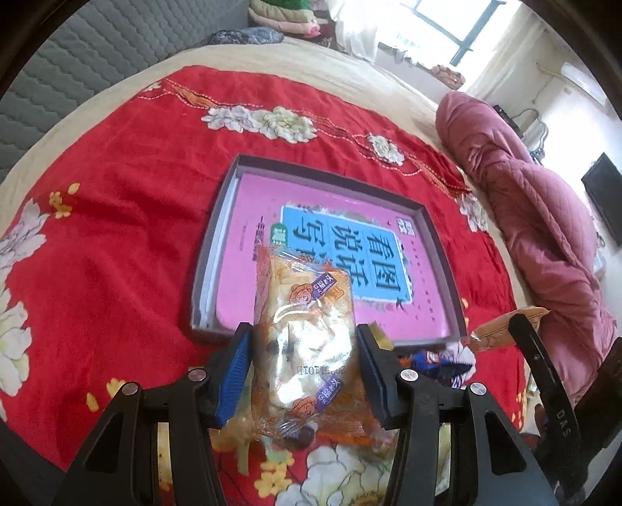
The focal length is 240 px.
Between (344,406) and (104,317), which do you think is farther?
(104,317)

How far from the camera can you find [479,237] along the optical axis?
461 mm

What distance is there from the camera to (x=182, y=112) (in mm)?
322

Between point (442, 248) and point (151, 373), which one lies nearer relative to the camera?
point (151, 373)

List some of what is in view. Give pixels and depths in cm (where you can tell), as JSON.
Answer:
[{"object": "tray", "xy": [212, 248], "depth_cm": 22.0}, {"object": "clear snack pack", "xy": [304, 338]}]

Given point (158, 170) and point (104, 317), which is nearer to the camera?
point (104, 317)

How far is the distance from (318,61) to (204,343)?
116.3 centimetres

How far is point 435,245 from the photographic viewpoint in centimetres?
32.6

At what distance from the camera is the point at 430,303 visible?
0.287m

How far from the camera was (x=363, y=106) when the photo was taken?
593mm

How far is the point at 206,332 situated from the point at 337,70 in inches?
43.35

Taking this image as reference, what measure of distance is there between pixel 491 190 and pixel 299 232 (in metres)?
0.754

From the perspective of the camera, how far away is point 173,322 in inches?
7.06

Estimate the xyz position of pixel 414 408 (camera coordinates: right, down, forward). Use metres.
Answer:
(0.034, 0.044, 0.059)

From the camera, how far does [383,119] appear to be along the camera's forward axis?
53.8 cm

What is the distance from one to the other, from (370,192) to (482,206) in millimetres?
518

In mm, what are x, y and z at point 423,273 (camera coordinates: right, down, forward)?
(167, 9, 313)

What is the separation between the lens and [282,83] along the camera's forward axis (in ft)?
1.539
